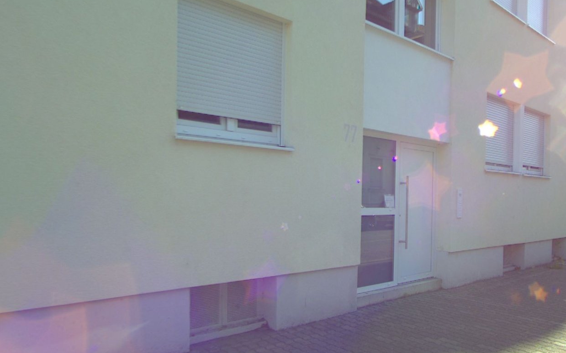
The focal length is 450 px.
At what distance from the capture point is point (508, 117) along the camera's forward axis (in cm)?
820

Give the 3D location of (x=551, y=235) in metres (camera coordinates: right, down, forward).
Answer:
(5.74, 1.20, 9.24)

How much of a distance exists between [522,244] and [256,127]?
21.6 feet

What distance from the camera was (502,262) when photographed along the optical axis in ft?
25.8

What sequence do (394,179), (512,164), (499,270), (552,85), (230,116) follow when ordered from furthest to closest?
(552,85)
(512,164)
(499,270)
(394,179)
(230,116)

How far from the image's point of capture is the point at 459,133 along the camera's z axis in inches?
272

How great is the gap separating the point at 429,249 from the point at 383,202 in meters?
1.37

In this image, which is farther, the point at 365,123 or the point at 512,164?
the point at 512,164

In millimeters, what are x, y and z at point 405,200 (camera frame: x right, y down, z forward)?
(1769, 332, 6412)

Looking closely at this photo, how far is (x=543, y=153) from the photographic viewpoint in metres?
9.24

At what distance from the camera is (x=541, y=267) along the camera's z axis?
8.54m

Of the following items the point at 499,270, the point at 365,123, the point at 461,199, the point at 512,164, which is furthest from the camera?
the point at 512,164

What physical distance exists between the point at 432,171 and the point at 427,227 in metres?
0.85

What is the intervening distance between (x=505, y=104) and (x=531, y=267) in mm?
3108

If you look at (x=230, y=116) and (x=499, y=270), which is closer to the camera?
(x=230, y=116)

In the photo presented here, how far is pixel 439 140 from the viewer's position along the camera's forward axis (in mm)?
6844

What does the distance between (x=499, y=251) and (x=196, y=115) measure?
6.09m

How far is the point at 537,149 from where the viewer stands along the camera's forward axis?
9049 mm

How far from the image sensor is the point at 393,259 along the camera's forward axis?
6.19 m

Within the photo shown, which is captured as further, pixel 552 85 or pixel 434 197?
pixel 552 85

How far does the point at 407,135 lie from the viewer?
6372 mm

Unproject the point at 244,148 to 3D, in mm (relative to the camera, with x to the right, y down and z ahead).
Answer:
(-363, -256, 4402)

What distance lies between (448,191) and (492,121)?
1915 mm
